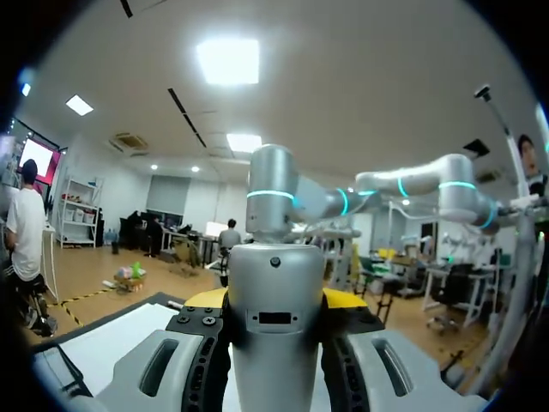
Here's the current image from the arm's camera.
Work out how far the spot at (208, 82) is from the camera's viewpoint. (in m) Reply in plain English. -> Depth: 1.60 meters.
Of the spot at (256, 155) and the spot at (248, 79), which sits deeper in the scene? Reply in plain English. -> The spot at (248, 79) is farther.
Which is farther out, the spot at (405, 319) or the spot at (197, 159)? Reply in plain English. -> Farther: the spot at (197, 159)
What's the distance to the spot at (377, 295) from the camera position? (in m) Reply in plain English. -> The spot at (377, 295) sits about 3.06 meters away.
